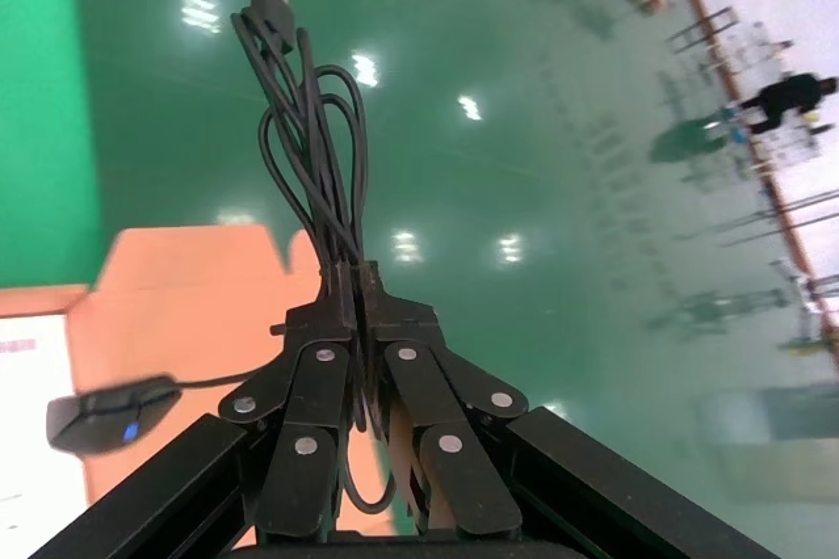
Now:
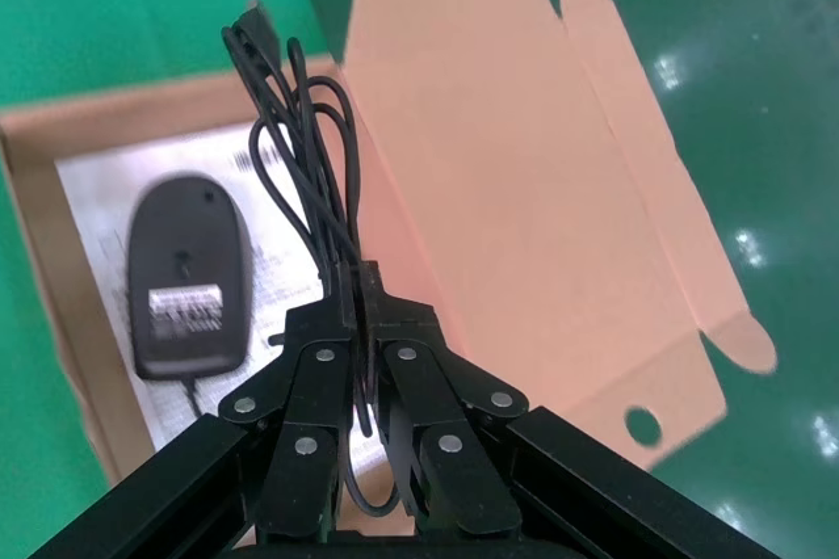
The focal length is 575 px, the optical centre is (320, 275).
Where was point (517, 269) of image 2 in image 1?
hidden
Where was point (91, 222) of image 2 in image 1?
out of view
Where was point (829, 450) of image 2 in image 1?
out of view
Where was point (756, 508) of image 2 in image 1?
out of view
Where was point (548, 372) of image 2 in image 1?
hidden
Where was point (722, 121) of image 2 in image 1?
hidden
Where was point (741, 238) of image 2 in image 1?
hidden
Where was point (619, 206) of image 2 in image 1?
hidden
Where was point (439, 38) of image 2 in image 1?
[184, 281]
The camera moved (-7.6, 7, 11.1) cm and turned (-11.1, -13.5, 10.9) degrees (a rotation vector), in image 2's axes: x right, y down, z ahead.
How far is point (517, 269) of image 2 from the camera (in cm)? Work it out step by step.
Match in image 1: hidden, so can't triangulate
Estimated depth ≈ 32.9 cm
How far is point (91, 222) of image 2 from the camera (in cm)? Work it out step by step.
Match in image 1: out of view, so can't triangulate
Estimated depth ≈ 29.7 cm
